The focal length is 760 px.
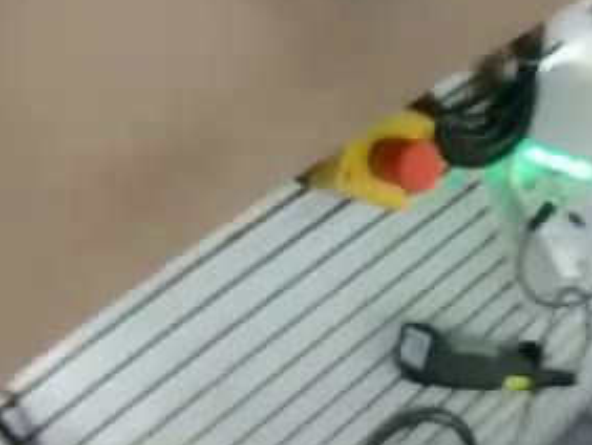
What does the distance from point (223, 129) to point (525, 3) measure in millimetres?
236

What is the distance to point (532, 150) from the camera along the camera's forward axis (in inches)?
26.35

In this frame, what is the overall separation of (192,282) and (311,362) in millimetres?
135

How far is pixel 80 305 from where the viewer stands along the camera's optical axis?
1.232 feet

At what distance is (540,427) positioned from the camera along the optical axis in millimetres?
801

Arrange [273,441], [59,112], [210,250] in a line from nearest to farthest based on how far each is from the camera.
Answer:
[59,112] → [210,250] → [273,441]

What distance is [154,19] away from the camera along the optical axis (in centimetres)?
36.5

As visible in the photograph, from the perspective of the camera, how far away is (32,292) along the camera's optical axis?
0.362m

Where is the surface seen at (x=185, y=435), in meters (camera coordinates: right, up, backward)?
(-0.090, -0.165, -0.580)

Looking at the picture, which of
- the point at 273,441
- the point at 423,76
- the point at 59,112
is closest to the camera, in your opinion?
the point at 59,112

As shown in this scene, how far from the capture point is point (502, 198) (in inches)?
27.32

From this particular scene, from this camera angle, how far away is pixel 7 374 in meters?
0.362

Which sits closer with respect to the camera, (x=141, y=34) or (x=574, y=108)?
(x=141, y=34)

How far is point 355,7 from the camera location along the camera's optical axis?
423 millimetres

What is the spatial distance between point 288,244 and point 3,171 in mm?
287

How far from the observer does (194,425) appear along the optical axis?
58.2 cm

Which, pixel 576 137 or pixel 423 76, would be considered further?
pixel 576 137

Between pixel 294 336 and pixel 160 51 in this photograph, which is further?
pixel 294 336

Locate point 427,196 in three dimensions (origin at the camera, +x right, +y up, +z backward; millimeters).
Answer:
(114, 23, -659)

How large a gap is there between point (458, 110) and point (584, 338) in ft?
1.165

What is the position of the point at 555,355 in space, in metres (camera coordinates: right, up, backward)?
(0.284, -0.147, -0.794)

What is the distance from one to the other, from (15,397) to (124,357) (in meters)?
0.086

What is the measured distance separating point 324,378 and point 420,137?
0.224 meters
